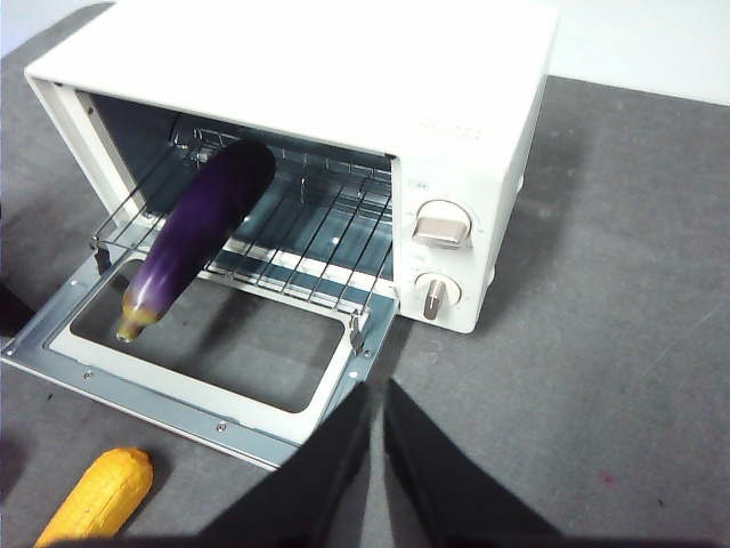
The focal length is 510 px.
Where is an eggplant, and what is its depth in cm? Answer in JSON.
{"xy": [195, 234], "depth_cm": 42.2}
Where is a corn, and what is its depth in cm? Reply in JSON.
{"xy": [97, 497], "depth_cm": 34.8}
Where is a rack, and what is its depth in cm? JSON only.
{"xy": [309, 234], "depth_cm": 52.5}
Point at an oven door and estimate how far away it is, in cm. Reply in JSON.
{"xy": [172, 365], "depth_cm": 45.2}
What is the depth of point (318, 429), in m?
0.094
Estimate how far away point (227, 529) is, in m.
0.066
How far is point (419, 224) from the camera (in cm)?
33.7
